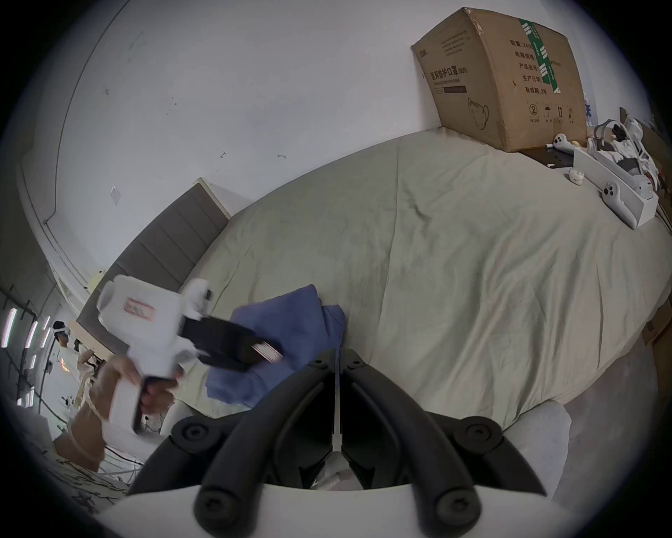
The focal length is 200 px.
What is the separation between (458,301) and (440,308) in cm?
2.6

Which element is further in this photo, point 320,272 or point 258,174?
point 258,174

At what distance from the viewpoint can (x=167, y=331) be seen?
146 millimetres

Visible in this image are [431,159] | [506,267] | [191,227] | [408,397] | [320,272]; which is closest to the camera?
[408,397]

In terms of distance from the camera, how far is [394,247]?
0.34 m

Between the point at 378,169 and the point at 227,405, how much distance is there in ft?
2.54

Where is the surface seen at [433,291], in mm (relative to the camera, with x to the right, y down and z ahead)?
(132, 31, 250)

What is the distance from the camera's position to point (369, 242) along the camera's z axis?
0.38 m

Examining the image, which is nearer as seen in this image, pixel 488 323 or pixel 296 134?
pixel 488 323

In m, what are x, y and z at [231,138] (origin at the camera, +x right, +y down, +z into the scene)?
(-0.632, -0.787, 0.936)

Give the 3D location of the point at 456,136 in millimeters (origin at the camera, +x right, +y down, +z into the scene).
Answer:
(510, -560, 626)

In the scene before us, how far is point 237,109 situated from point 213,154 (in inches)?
13.39

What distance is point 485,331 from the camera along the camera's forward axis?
18.1cm

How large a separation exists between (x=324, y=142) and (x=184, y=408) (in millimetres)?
1249

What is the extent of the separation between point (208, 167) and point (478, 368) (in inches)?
61.10

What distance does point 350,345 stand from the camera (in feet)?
0.83

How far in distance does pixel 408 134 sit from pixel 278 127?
72.5cm

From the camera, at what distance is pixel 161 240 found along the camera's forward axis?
76.5cm

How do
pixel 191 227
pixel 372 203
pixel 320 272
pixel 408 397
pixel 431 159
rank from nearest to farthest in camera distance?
pixel 408 397 < pixel 320 272 < pixel 372 203 < pixel 431 159 < pixel 191 227

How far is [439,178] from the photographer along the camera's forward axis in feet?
1.44

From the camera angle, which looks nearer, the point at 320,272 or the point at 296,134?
the point at 320,272

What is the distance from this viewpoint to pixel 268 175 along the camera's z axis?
1119 mm

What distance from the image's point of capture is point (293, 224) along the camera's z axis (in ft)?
2.00
